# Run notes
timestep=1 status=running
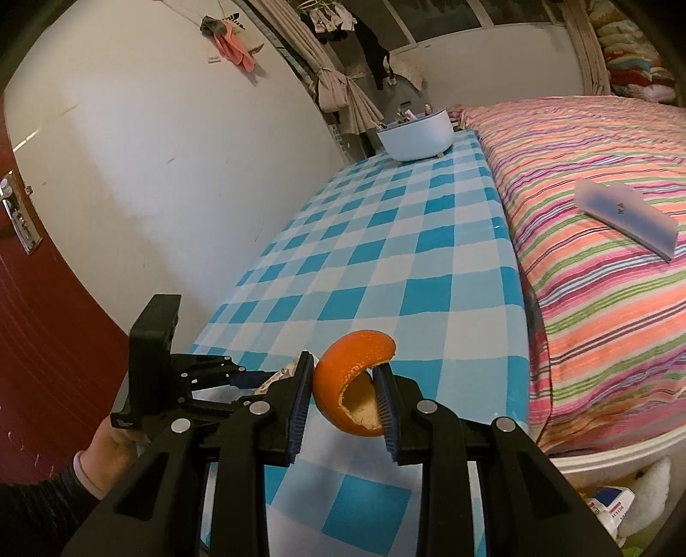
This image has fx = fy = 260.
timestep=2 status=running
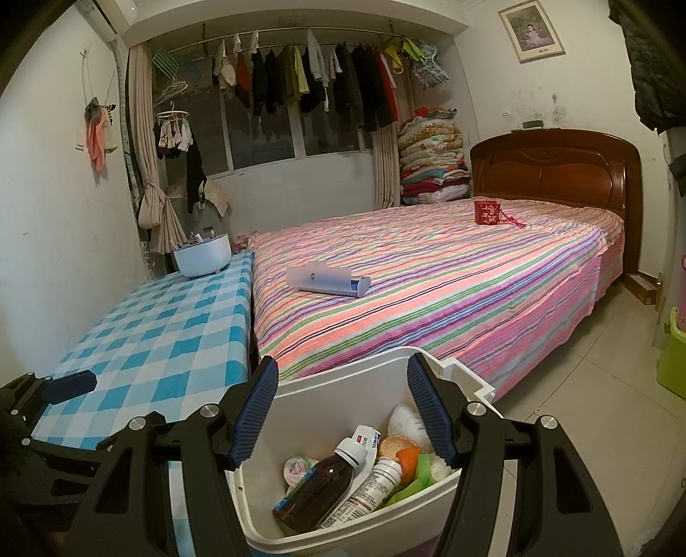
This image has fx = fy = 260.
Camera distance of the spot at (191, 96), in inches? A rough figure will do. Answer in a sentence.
The spot at (191, 96) lies at roughly 72in from the camera.
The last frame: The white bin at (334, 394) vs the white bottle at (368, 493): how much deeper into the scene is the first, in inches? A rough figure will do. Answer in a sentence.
The depth of the white bin at (334, 394) minus the depth of the white bottle at (368, 493) comes out to 3in.
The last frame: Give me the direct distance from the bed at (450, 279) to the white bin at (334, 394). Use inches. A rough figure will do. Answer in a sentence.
The straight-line distance between the bed at (450, 279) and the white bin at (334, 394) is 12in.
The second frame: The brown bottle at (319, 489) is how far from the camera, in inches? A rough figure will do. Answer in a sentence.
The brown bottle at (319, 489) sits 8in from the camera.
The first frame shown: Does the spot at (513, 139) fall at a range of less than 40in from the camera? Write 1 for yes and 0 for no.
1
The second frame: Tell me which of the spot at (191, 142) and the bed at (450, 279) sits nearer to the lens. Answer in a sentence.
In the depth comparison of the spot at (191, 142) and the bed at (450, 279), the closer one is the bed at (450, 279).
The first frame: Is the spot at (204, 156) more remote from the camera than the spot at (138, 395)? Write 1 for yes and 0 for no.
1
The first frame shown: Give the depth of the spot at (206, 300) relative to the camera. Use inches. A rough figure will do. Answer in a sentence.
The distance from the camera to the spot at (206, 300) is 28in.
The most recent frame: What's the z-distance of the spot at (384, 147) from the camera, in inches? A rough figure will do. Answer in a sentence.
Seen from the camera, the spot at (384, 147) lies at a depth of 103in.
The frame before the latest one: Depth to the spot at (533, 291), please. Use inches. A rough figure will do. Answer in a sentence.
The spot at (533, 291) has a depth from the camera of 10in.
